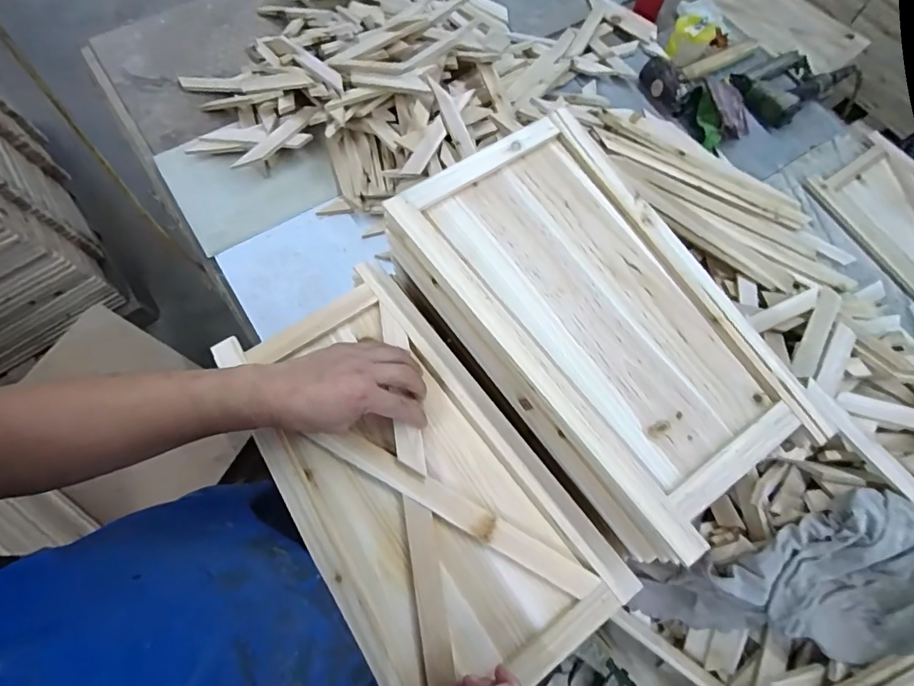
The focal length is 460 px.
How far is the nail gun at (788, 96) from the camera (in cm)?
94.4
